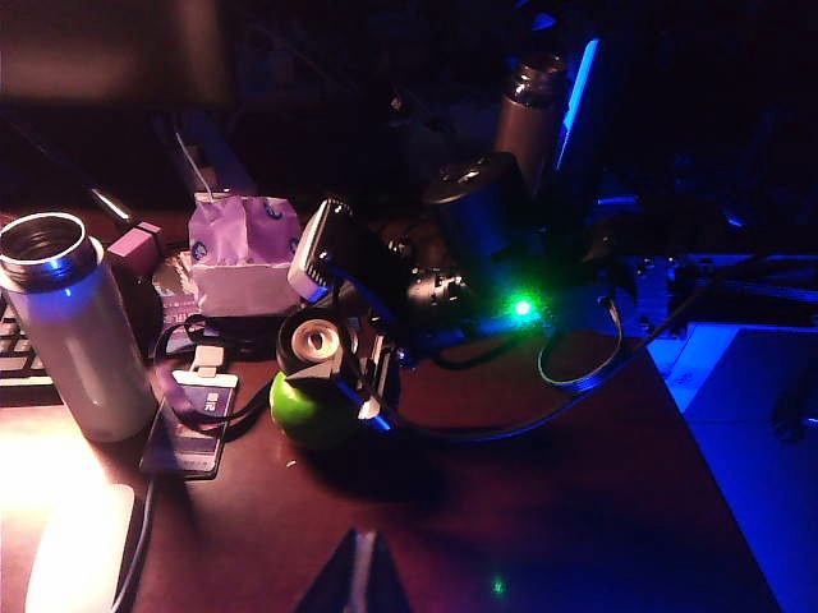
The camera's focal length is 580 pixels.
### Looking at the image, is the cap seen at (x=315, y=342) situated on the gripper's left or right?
left

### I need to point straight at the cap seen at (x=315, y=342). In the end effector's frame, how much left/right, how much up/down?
7.7 centimetres left; 16.8 centimetres down

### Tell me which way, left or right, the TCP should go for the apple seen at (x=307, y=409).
left

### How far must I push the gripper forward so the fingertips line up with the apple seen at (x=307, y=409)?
30.4 centimetres

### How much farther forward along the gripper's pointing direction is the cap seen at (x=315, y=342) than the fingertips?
32.4 centimetres

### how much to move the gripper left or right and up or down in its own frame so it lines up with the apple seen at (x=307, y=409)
8.5 centimetres left; 21.9 centimetres down

